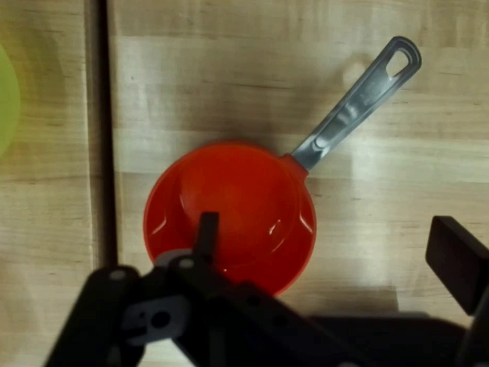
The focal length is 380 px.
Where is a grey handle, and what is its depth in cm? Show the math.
Location: (375, 85)
Endpoints: (298, 161), (414, 44)
Size in pixels = √((414 − 298)² + (161 − 44)²) = 165 px
Real size ≈ 8.0 cm
Depth = focal length × real size ÷ size in pixels = 380 × 8.0 ÷ 165 = 18.4 cm
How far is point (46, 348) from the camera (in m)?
0.261
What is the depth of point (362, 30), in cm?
22.1
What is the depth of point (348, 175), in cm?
23.9
